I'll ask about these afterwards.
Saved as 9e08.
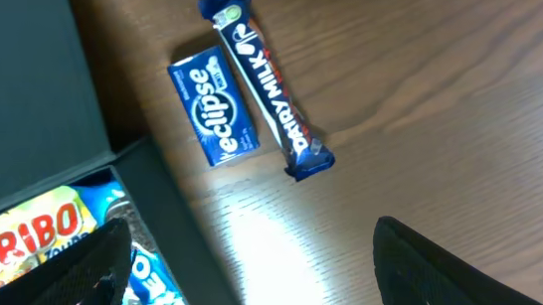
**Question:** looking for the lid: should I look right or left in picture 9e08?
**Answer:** left

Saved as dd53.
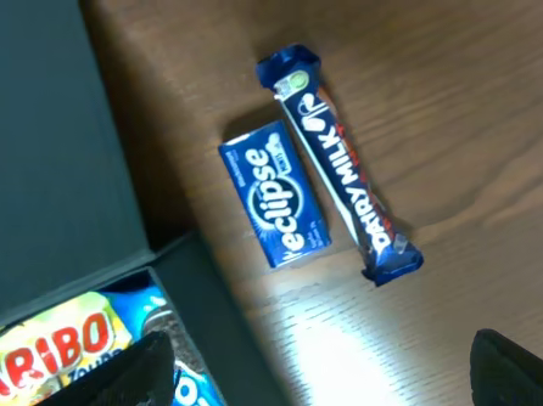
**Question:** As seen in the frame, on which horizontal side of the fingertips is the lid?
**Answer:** left

